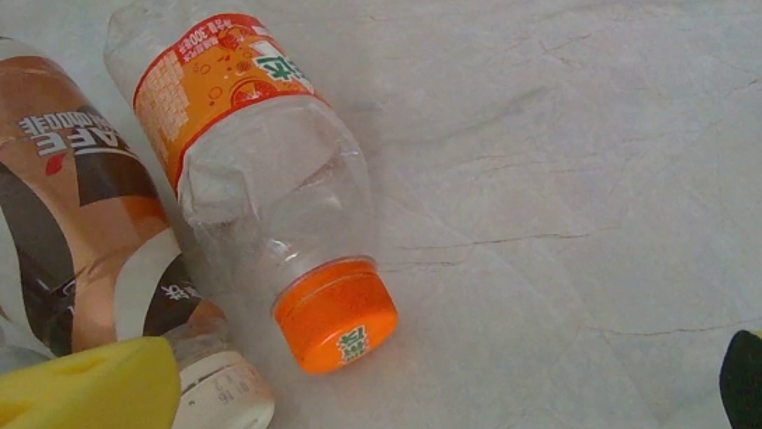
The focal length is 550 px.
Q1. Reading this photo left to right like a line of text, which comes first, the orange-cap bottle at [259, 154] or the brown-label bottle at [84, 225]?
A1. The brown-label bottle

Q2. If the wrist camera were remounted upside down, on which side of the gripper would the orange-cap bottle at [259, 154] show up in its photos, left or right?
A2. Right

